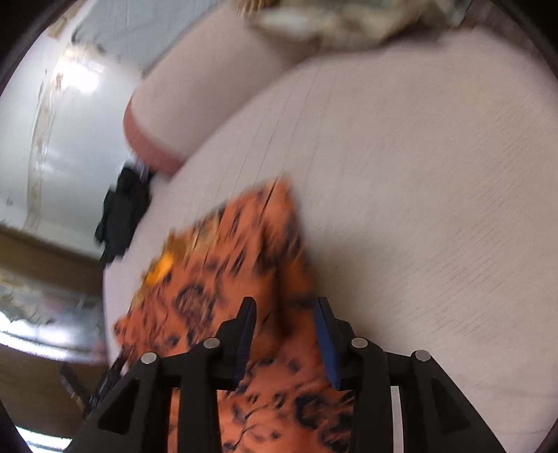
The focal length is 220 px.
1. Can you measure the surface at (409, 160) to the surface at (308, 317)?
15.2 centimeters.
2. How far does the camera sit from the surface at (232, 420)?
16.4 centimeters.
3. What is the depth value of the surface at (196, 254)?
24.7 centimeters.
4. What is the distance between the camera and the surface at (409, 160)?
14.7 centimeters.
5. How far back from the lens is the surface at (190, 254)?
26.3 centimeters.
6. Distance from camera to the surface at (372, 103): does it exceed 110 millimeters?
Yes.
